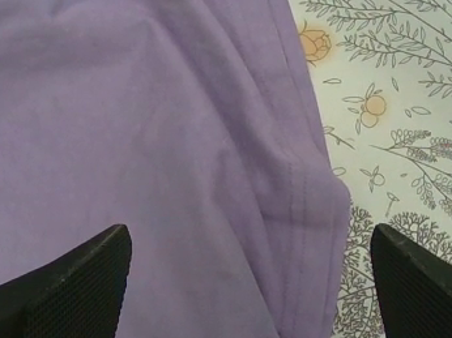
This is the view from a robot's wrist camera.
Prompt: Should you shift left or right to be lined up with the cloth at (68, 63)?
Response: Left

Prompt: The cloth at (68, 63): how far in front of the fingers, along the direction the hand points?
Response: ~13.4 centimetres

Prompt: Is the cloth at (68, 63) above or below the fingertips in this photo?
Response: Above

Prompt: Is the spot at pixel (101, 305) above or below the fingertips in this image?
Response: Below

